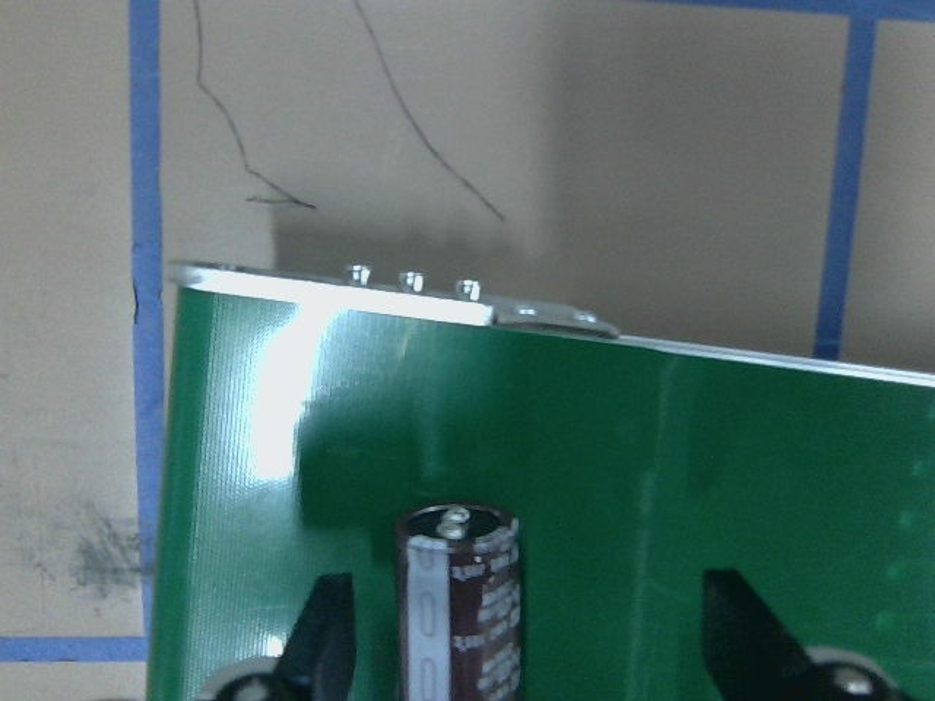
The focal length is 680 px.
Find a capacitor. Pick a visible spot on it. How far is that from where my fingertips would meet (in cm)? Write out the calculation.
Where the fingertips would meet: at (523, 595), depth ≈ 16.0 cm
Capacitor: at (462, 599), depth ≈ 15.8 cm
Ahead = object depth - fingertip depth = 15.8 - 16.0 = -0.2 cm
Right of the fingertips ≈ -1.5 cm
Down from the fingertips ≈ 0.0 cm
Total distance = √(ahead² + right² + down²) = √((-0.2)² + (-1.5)² + 0.0²) = 1.5 cm
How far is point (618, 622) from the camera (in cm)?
18.8
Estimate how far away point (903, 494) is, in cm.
18.9
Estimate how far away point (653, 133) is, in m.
0.23
